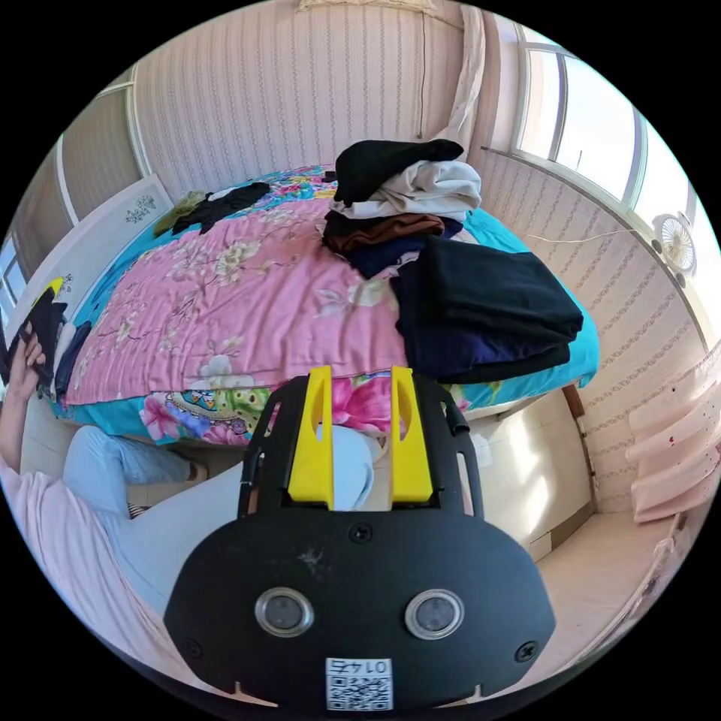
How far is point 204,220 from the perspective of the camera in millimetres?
710

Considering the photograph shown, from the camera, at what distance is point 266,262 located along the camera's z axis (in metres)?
0.471

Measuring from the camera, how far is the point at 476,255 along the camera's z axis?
13.10 inches

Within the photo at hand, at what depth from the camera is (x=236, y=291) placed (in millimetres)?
417

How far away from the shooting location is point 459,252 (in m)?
0.333

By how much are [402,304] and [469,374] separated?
17.1cm

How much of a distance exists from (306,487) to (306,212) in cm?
84.5

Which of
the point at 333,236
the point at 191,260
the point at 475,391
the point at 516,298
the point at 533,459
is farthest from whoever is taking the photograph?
the point at 533,459

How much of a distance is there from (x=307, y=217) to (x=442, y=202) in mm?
451

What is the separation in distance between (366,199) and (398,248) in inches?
4.99

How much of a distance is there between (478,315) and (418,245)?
10.27 inches

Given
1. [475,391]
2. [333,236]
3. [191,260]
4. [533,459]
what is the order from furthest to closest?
[533,459] → [191,260] → [333,236] → [475,391]

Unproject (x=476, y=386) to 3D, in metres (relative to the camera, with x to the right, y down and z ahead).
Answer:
(0.202, 0.033, 0.341)

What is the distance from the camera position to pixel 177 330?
37.3 centimetres

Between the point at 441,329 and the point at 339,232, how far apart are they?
1.033 feet

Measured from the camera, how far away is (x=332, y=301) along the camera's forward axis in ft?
1.278

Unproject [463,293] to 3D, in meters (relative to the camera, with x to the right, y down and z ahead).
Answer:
(0.154, -0.114, 0.289)

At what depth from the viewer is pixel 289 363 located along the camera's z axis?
1.080 feet

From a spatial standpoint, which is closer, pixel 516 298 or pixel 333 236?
pixel 516 298

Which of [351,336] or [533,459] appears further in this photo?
[533,459]

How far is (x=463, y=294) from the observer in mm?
288

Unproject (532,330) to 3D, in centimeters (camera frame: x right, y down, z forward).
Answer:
(26.7, -5.9, 26.5)

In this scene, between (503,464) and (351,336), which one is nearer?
(351,336)
